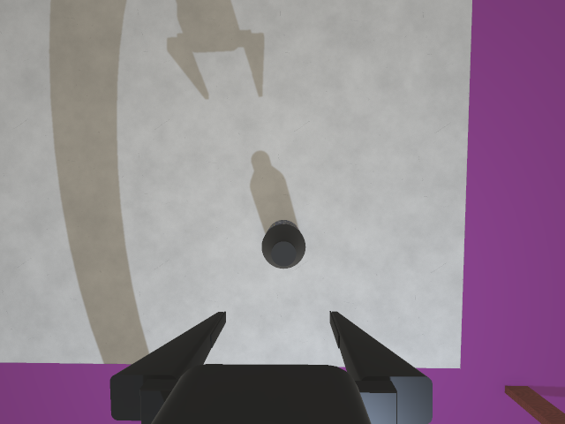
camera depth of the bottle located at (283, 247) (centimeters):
29.1
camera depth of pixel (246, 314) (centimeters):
45.7
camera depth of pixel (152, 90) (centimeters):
44.6
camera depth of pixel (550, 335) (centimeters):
141.6
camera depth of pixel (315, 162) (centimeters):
44.9
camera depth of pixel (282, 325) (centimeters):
45.8
